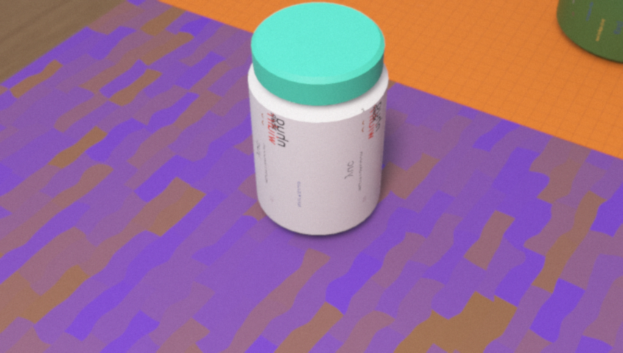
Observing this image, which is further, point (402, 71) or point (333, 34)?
point (402, 71)

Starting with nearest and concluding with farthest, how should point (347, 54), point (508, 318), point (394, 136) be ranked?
point (347, 54), point (508, 318), point (394, 136)

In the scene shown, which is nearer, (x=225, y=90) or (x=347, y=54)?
(x=347, y=54)

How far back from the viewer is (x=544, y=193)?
41.7cm

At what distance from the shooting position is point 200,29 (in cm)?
51.6

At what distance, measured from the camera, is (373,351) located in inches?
13.91

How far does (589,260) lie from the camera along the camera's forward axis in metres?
0.386

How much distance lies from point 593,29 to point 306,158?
0.217m

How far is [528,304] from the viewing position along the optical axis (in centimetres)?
37.0

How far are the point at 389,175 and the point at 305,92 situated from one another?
0.353ft

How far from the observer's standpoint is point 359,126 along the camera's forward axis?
1.145 ft

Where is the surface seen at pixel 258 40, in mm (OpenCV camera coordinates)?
(-22, -57, 346)

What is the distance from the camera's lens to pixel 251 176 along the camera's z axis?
0.426 metres

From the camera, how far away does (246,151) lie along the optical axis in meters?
0.439

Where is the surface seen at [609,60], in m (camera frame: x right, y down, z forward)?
(0.175, -0.068, 0.487)

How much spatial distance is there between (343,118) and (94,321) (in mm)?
141

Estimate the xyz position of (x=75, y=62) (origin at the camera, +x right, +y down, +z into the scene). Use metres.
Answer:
(-0.140, -0.068, 0.494)

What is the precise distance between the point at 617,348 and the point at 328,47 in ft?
0.579

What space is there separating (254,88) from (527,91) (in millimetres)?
188

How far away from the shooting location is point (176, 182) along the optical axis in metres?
0.424

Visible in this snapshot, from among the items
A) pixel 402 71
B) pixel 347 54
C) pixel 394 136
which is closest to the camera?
pixel 347 54

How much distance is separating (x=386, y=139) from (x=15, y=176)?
194 mm
